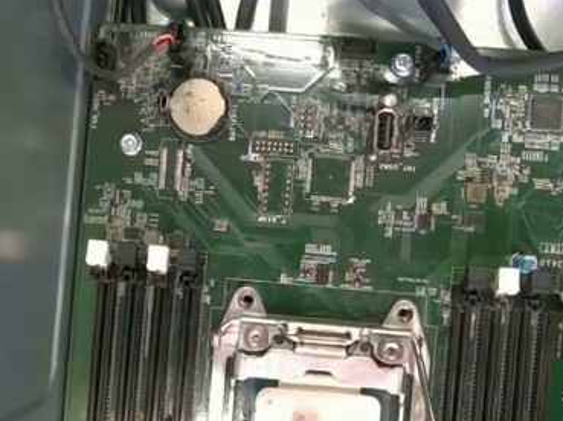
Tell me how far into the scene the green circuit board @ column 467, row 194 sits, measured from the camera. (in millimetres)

Roughly 213 millimetres

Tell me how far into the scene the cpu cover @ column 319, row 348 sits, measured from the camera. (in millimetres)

Roughly 206 millimetres

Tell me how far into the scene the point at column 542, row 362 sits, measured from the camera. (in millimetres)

Roughly 205 millimetres

